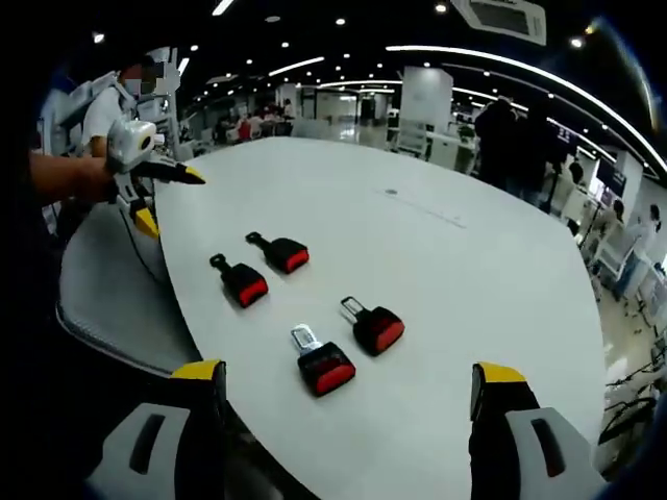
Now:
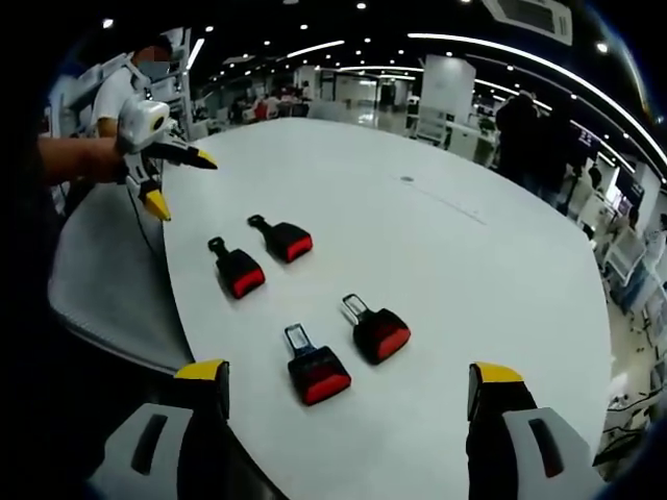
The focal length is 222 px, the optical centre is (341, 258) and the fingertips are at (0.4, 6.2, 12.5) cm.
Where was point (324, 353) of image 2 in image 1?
[330, 348]
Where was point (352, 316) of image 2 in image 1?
[351, 316]
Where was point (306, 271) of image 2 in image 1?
[306, 280]
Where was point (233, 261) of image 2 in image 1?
[237, 275]
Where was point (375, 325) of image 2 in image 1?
[372, 322]
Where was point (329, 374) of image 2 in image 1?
[336, 366]
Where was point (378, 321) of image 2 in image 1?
[375, 318]
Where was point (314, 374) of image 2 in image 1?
[322, 367]
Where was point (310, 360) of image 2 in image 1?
[318, 355]
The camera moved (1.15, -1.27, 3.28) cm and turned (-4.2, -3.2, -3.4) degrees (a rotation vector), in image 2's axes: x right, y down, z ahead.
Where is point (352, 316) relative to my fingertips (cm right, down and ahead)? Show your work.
Match in image 1: (351, 316)
Lens distortion: small
Corrected for the turn = (351, 316) rotated by (4.2, 3.2, 3.4) degrees = (360, 300)
Disparity in y = 300 - 316 = -16 px
Pixels from centre = 300 - 258 = 42 px
Depth = (focal length · move down - pixels from centre · move ahead) / disparity = (222 · (-1.27) - 42 · 3.28) / (-16) = (-281.94 - 137.76) / (-16) = -419.7 / (-16) = 26.2 cm
Right of the camera ≈ 1.4 cm
Down from the camera ≈ 7.0 cm
Offset = (right, down, depth) - fingertips = (1.4, 7.0, 26.2) - (0.4, 6.2, 12.5) = (1.0, 0.8, 13.7) cm
Between the fingers? no
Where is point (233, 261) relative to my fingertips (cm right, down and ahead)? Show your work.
Match in image 1: (237, 275)
Lens distortion: small
Corrected for the turn = (237, 275) rotated by (4.2, 3.2, 3.4) degrees = (252, 253)
Disparity in x = 252 - 233 = 19 px
Pixels from centre = 252 - 341 = -89 px
Depth = (focal length · move right - pixels from centre · move ahead) / disparity = (222 · 1.15 - (-89) · 3.28) / 19 = (255.3 - (-291.92)) / 19 = 547.22 / 19 = 28.8 cm
Right of the camera ≈ -15.1 cm
Down from the camera ≈ 0.5 cm
Offset = (right, down, depth) - fingertips = (-15.1, 0.5, 28.8) - (0.4, 6.2, 12.5) = (-15.5, -5.7, 16.3) cm
Between the fingers? no
